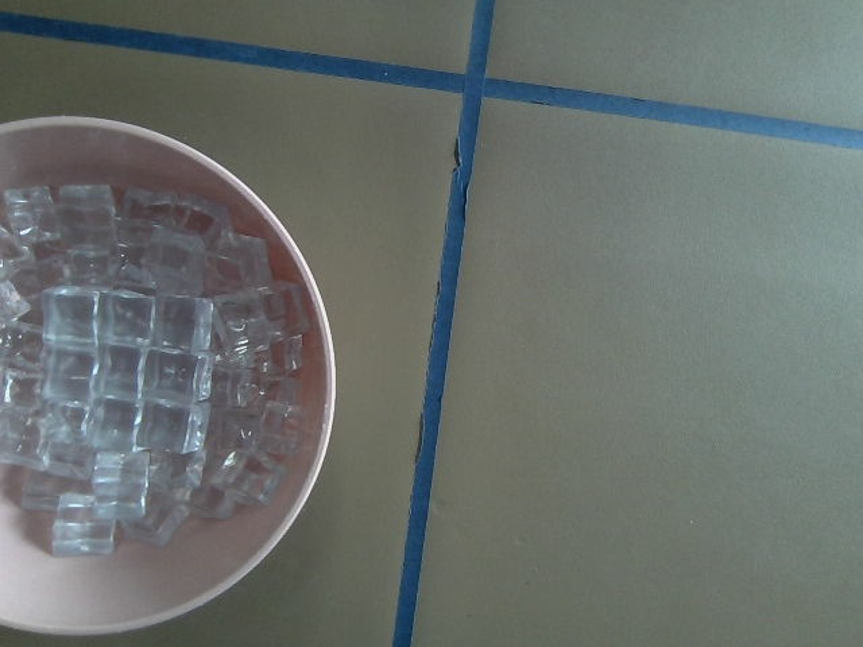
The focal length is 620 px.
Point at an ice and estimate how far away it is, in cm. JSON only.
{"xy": [78, 533], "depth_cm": 28.4}
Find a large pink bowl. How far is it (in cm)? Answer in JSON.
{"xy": [144, 585], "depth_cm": 27.0}
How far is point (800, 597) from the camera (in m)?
0.35
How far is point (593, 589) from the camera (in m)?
0.35
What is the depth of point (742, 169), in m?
0.34
